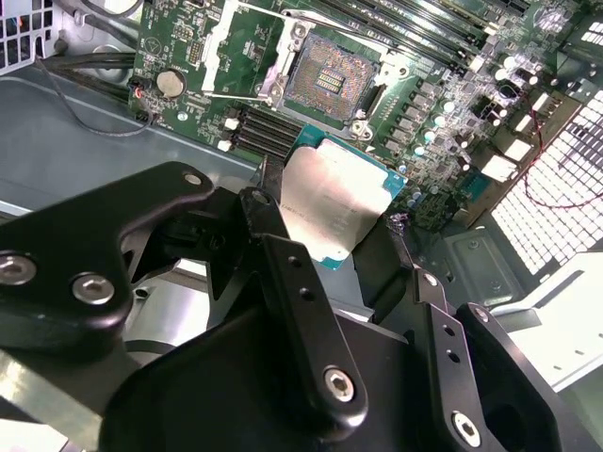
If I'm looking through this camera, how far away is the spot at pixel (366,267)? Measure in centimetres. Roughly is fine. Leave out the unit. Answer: 14
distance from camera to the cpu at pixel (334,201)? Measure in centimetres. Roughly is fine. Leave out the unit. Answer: 14
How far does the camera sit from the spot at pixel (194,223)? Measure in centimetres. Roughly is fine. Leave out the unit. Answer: 10
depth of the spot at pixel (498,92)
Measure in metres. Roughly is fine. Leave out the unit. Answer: 0.29
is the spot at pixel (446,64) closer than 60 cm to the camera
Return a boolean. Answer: true
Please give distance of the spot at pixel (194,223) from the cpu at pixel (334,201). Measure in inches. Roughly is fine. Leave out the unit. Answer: 2
